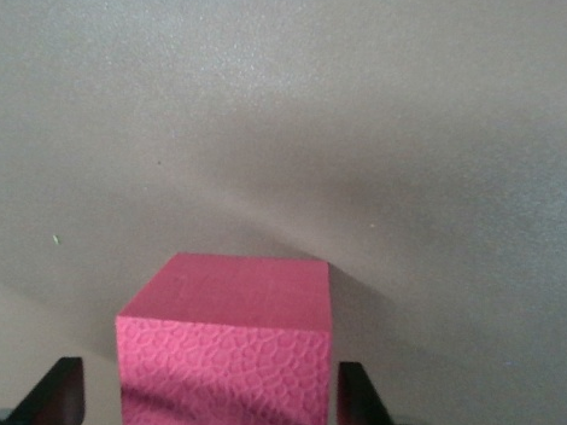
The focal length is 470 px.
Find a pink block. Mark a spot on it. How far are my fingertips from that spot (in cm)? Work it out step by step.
Where the fingertips would meet: at (210, 388), depth ≈ 16.4 cm
Pink block: at (224, 338), depth ≈ 12.7 cm
Forward = object depth - fingertip depth = 12.7 - 16.4 = -3.7 cm
Right of the fingertips ≈ 0.6 cm
Down from the fingertips ≈ -2.8 cm
Straight-line distance = √(forward² + right² + down²) = √((-3.7)² + 0.6² + (-2.8)²) = 4.7 cm
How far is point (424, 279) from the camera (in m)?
0.172
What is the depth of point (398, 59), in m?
0.157
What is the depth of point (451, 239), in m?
0.167
